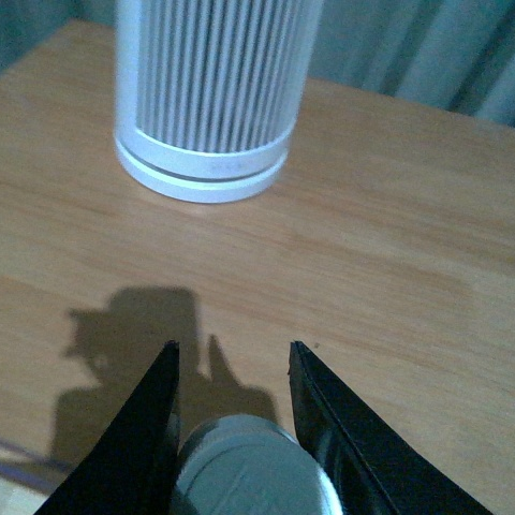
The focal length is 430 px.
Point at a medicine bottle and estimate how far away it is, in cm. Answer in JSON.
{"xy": [256, 472], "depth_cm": 7.1}
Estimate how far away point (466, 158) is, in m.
0.34
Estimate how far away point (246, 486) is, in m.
0.07
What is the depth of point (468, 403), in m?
0.21
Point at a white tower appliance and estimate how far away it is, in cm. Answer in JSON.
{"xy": [214, 97], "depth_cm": 23.4}
